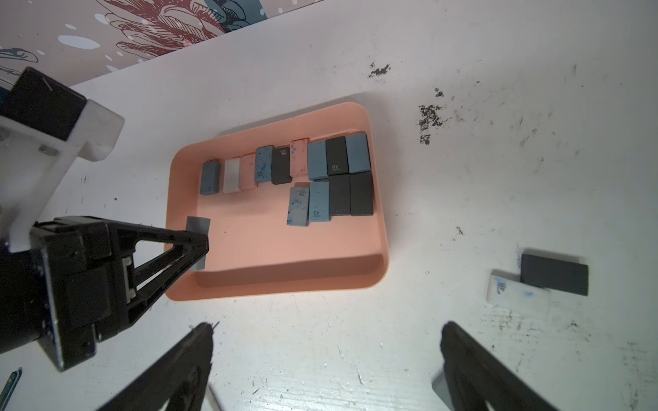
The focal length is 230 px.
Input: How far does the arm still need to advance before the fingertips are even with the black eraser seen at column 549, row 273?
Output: about 9.7 cm
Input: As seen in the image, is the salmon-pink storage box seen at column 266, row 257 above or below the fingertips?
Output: above
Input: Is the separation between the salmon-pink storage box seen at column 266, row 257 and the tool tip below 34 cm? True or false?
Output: true
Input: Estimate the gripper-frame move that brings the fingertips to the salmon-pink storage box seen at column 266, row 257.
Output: 7.8 cm left; 9.8 cm down; 16.8 cm forward
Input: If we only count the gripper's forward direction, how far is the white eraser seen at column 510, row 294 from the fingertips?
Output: about 9.1 cm
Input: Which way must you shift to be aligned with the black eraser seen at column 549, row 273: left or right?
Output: right
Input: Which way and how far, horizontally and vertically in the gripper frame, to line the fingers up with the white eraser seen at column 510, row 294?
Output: 16.6 cm right; 7.4 cm down
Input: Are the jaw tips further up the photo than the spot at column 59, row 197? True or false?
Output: false
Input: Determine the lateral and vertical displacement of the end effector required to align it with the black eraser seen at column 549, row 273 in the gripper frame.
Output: 19.7 cm right; 5.5 cm down
